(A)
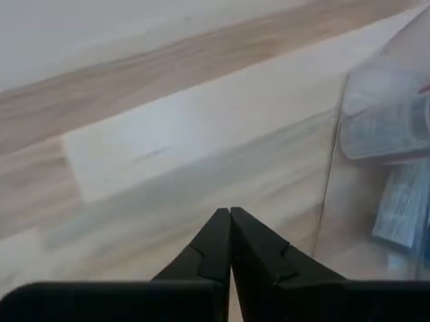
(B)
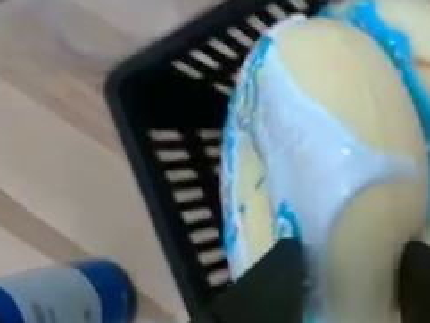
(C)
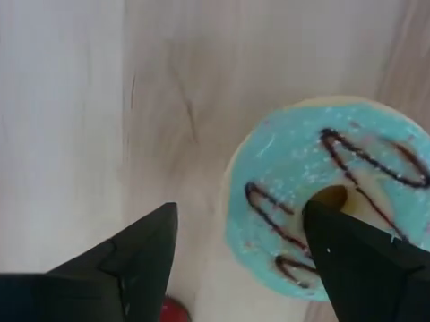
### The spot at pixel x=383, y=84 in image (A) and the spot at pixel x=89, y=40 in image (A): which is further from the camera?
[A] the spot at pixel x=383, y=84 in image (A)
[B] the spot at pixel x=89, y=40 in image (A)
[A] the spot at pixel x=383, y=84 in image (A)

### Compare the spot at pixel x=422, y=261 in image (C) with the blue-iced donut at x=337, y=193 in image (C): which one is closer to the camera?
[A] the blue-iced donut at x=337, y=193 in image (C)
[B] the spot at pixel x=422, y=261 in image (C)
[B] the spot at pixel x=422, y=261 in image (C)

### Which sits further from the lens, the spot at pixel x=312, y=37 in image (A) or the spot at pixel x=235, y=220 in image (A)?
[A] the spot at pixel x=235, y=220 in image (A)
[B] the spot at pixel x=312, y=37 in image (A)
[B] the spot at pixel x=312, y=37 in image (A)

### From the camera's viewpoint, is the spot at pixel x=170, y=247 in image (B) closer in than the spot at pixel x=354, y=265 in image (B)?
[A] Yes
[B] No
[B] No

